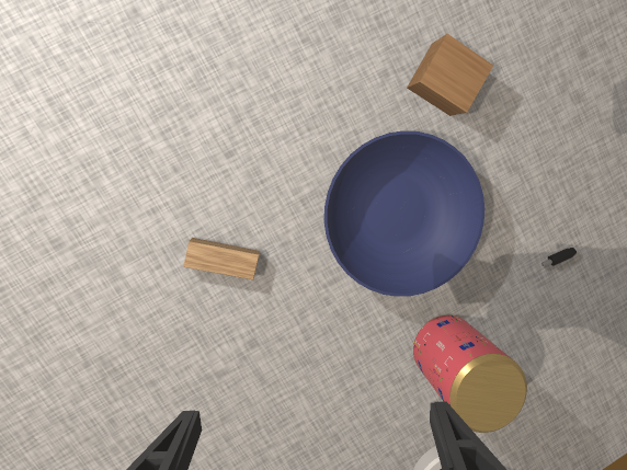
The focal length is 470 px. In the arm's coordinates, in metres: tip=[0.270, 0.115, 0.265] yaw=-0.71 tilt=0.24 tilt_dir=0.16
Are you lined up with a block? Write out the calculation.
Block: pixel (221, 259)
Where the gripper would land: (280, 243)
Gap right in the picture: about -0.057 m
Gap up in the picture: about -0.007 m
Picture right, in the arm's axes = (cos(yaw), sin(yaw)) = (cos(-0.71), sin(-0.71)) = (0.758, -0.652)
Picture up, in the arm's axes = (-sin(yaw), cos(yaw)) = (0.652, 0.758)
Move = gap right * picture right + gap up * picture up = -0.057 * (0.758, -0.652) + (-0.007) * (0.652, 0.758) = (-0.048, 0.032) m
Goal = tip + move = (0.270, 0.115) + (-0.048, 0.032) = (0.222, 0.147) m
Distance to move = sqrt((-0.048)^2 + 0.032^2) = 0.058 m
Lined up (within 0.02 m)? 0.058 >= 0.02, so no
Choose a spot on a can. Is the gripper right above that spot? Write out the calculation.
Can: pixel (470, 373)
Where the gripper would land: (280, 243)
Gap right in the picture: about 0.155 m
Gap up in the picture: about -0.103 m
Picture right, in the arm's axes = (cos(yaw), sin(yaw)) = (cos(-0.71), sin(-0.71)) = (0.758, -0.652)
Picture up, in the arm's axes = (-sin(yaw), cos(yaw)) = (0.652, 0.758)
Move = gap right * picture right + gap up * picture up = 0.155 * (0.758, -0.652) + (-0.103) * (0.652, 0.758) = (0.050, -0.179) m
Goal = tip + move = (0.270, 0.115) + (0.050, -0.179) = (0.320, -0.064) m
Distance to move = sqrt(0.050^2 + (-0.179)^2) = 0.186 m
Lined up (within 0.02 m)? 0.186 >= 0.02, so no
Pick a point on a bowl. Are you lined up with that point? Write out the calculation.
Bowl: pixel (403, 214)
Where the gripper would land: (280, 243)
Gap right in the picture: about 0.129 m
Gap up in the picture: about 0.024 m
Picture right, in the arm's axes = (cos(yaw), sin(yaw)) = (cos(-0.71), sin(-0.71)) = (0.758, -0.652)
Picture up, in the arm's axes = (-sin(yaw), cos(yaw)) = (0.652, 0.758)
Move = gap right * picture right + gap up * picture up = 0.129 * (0.758, -0.652) + 0.024 * (0.652, 0.758) = (0.113, -0.066) m
Goal = tip + move = (0.270, 0.115) + (0.113, -0.066) = (0.383, 0.049) m
Distance to move = sqrt(0.113^2 + (-0.066)^2) = 0.131 m
Lined up (within 0.02 m)? 0.131 >= 0.02, so no
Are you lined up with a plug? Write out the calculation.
Plug: pixel (560, 256)
Where the gripper would land: (280, 243)
Gap right in the picture: about 0.307 m
Gap up in the picture: about -0.032 m
Picture right, in the arm's axes = (cos(yaw), sin(yaw)) = (cos(-0.71), sin(-0.71)) = (0.758, -0.652)
Picture up, in the arm's axes = (-sin(yaw), cos(yaw)) = (0.652, 0.758)
Move = gap right * picture right + gap up * picture up = 0.307 * (0.758, -0.652) + (-0.032) * (0.652, 0.758) = (0.212, -0.224) m
Goal = tip + move = (0.270, 0.115) + (0.212, -0.224) = (0.482, -0.109) m
Distance to move = sqrt(0.212^2 + (-0.224)^2) = 0.308 m
Lined up (within 0.02 m)? 0.308 >= 0.02, so no
